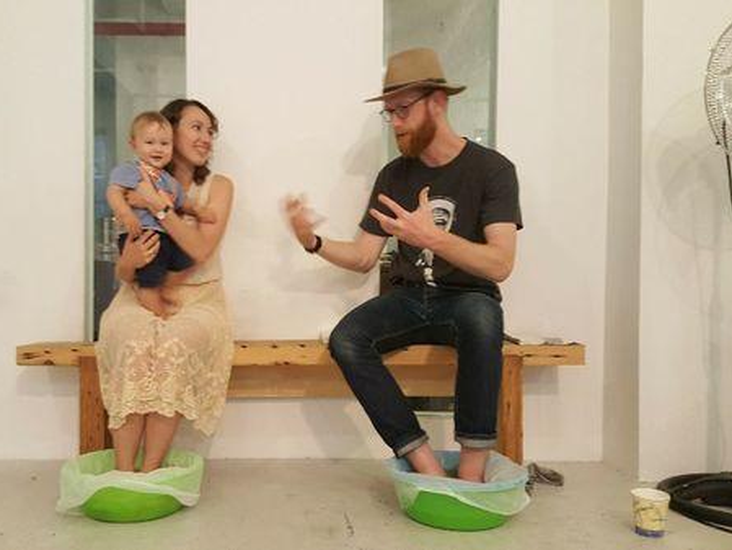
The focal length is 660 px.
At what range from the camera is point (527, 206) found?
8.56ft

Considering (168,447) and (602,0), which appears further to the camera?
(602,0)

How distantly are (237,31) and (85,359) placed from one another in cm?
135

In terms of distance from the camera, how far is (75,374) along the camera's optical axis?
8.18 feet

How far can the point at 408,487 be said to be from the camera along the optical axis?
6.16ft

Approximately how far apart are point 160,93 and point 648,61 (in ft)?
5.93

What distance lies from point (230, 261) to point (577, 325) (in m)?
1.38

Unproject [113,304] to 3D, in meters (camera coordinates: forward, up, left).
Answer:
(2.18, -0.10, 0.86)

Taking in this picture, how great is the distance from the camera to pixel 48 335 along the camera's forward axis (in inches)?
97.6

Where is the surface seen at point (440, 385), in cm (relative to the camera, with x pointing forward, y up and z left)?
(253, -42, -28)

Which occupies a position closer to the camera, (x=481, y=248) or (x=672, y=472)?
(x=481, y=248)

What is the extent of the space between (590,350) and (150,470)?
5.57 ft

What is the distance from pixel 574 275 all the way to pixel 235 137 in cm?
143

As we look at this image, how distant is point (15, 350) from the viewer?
2438 millimetres

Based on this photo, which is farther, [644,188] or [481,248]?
[644,188]

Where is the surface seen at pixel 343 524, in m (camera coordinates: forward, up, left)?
(1.88, -0.71, 0.07)

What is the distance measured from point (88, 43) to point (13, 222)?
2.48ft

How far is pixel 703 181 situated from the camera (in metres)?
2.41

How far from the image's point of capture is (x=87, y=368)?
224 cm

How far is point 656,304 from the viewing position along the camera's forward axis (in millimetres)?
2383

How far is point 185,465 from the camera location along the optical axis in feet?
6.92
